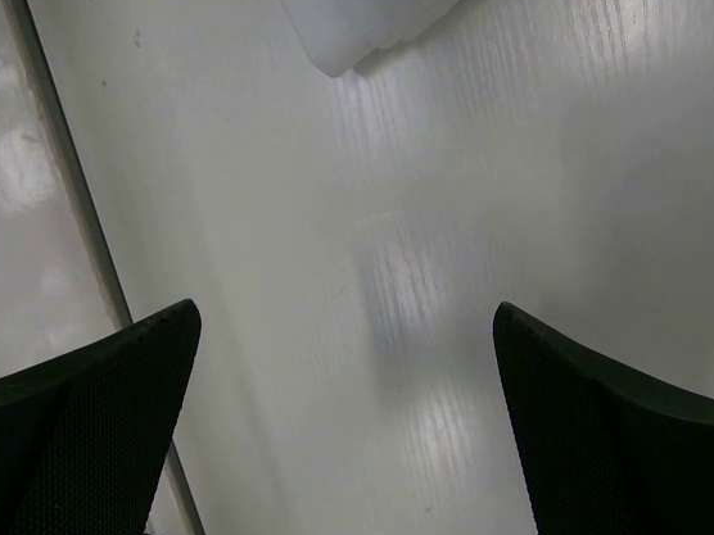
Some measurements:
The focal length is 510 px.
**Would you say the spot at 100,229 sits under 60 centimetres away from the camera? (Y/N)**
Y

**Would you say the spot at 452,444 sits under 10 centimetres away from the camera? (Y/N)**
N

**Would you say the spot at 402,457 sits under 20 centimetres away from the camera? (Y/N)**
N

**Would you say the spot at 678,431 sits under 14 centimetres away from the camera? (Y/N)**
Y

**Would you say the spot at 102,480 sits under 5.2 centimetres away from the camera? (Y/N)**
N

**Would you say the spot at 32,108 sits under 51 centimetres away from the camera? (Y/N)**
Y

